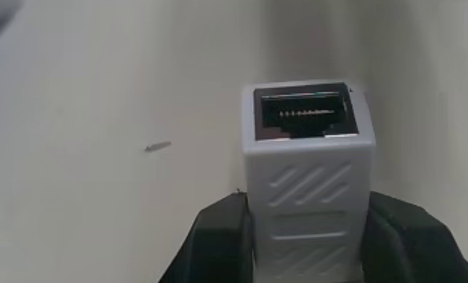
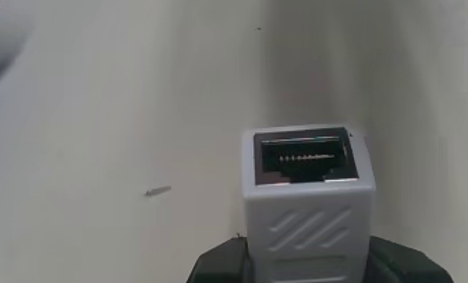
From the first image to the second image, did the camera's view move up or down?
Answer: Up.
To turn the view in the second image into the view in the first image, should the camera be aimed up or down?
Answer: Down.
